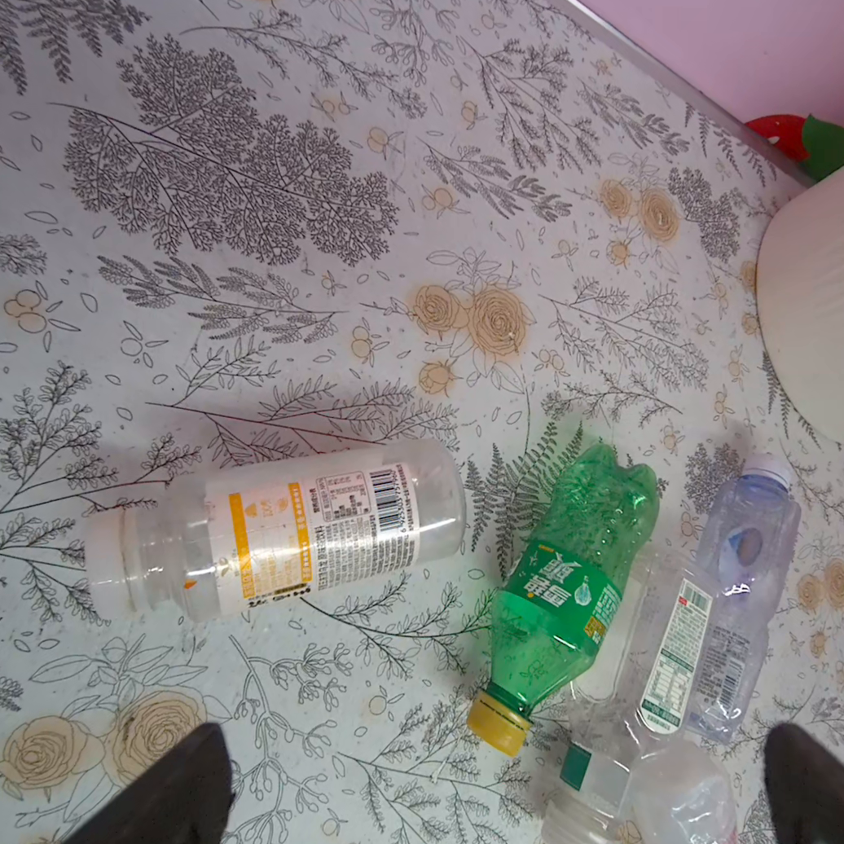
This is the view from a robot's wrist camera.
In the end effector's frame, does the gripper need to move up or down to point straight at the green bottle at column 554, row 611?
Down.
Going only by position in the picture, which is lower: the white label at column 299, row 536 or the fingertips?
The fingertips.
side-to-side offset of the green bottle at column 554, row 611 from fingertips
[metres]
Right by 0.029 m.
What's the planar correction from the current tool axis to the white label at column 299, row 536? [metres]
Left by 0.081 m and down by 0.045 m.
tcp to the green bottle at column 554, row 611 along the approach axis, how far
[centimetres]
About 14.9 cm.
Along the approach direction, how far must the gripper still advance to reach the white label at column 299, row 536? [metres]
About 0.124 m.
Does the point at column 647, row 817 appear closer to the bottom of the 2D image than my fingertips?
Yes.
